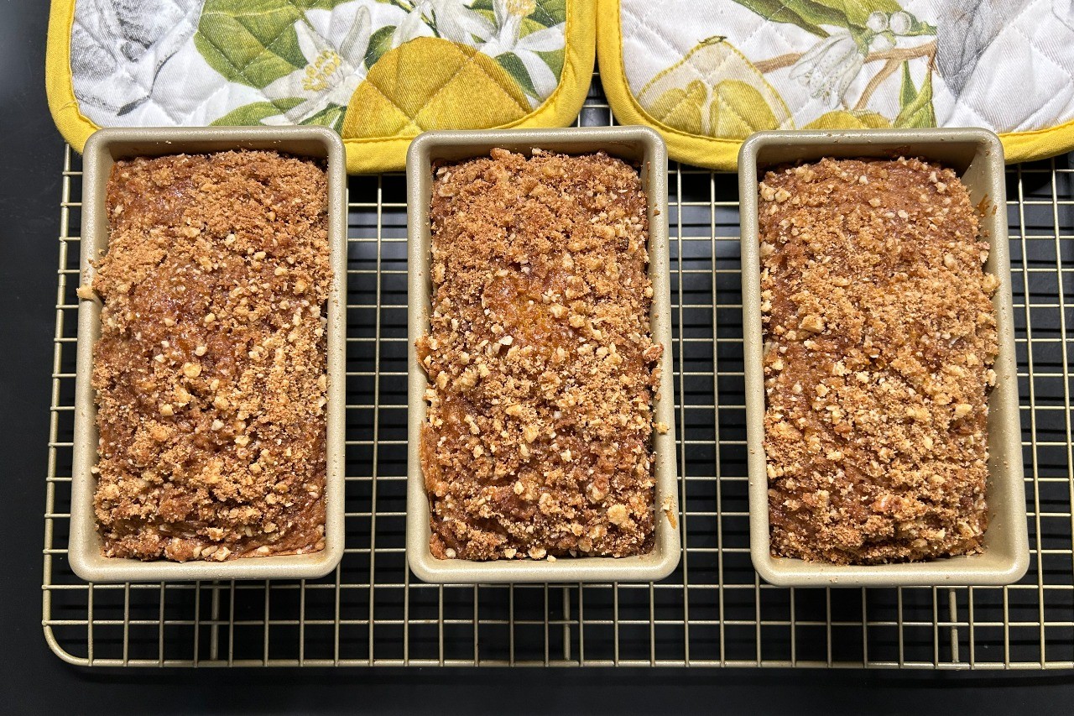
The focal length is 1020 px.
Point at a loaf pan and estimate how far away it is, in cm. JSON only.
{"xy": [1002, 400], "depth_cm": 34.2}
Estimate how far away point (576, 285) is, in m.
0.343
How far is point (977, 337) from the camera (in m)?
0.344
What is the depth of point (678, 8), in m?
0.398
